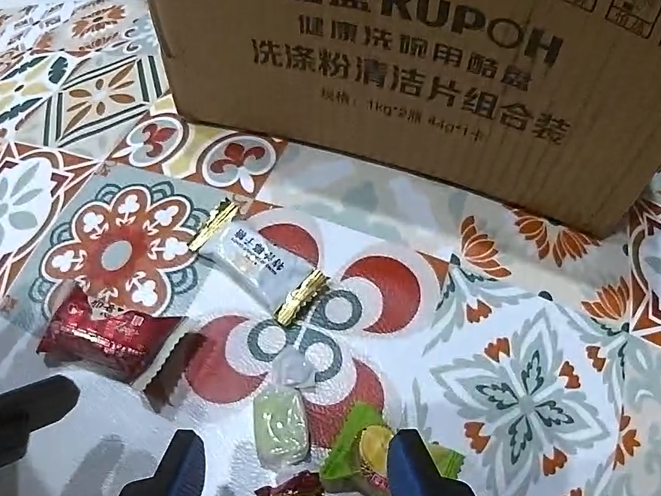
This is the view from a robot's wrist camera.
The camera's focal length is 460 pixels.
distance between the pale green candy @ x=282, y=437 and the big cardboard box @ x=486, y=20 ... 0.160 m
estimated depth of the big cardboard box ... 0.124 m
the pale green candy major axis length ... 0.028 m
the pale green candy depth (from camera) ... 0.154 m
